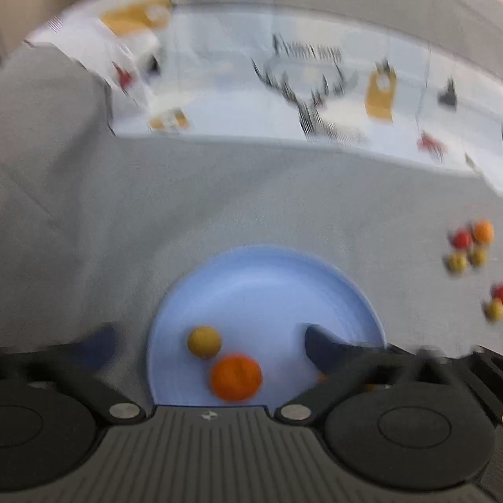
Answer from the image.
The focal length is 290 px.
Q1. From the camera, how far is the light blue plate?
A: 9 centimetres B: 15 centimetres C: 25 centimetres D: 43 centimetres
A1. C

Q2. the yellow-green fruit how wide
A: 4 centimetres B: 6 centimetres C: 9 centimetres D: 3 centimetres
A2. D

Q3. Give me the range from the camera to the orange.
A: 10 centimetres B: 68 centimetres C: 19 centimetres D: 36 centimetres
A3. C

